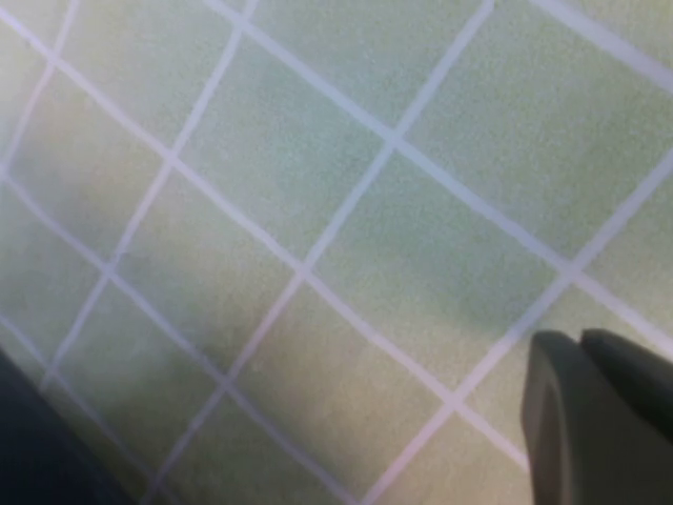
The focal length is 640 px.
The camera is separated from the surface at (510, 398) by 14.4 centimeters.
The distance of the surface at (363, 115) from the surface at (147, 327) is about 8.7 centimeters.
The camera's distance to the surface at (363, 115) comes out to 14.9 centimeters.
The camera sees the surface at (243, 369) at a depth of 17.1 centimeters.
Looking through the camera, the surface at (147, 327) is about 18.2 centimeters away.
